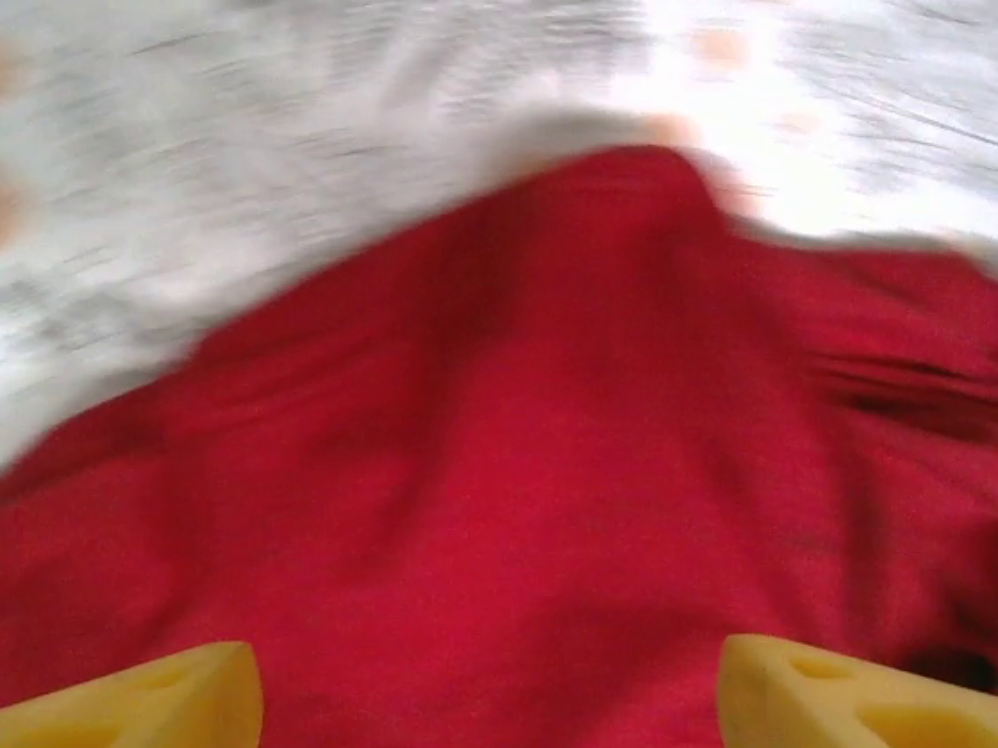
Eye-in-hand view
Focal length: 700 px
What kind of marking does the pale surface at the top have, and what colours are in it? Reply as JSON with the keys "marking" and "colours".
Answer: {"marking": "blurry streaks and spots", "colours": ["grey", "orange"]}
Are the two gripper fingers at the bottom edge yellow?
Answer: Yes, they are.
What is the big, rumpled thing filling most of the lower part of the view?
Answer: It is a piece of red cloth.
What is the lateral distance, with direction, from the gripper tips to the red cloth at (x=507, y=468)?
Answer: Right: 0.7 cm.
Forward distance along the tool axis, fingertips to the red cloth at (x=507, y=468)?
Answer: Roughly 10.8 cm.
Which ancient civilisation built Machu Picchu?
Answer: The Inca
